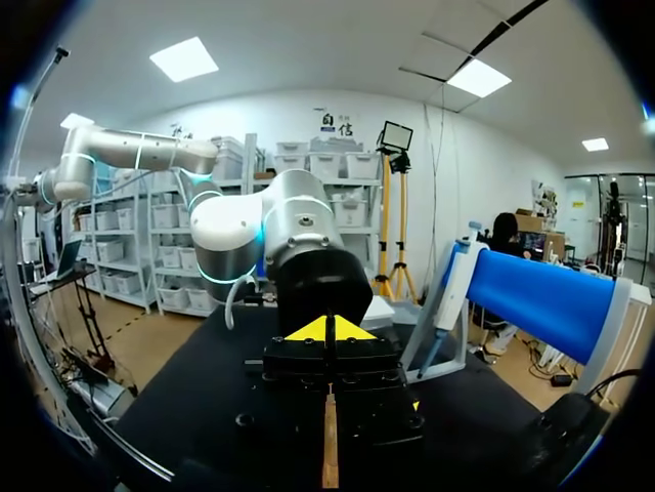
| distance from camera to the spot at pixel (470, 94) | 1.83 m. |
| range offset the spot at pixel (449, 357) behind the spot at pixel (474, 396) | 0.14 m. |
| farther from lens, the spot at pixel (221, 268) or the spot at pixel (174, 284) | The spot at pixel (174, 284). |
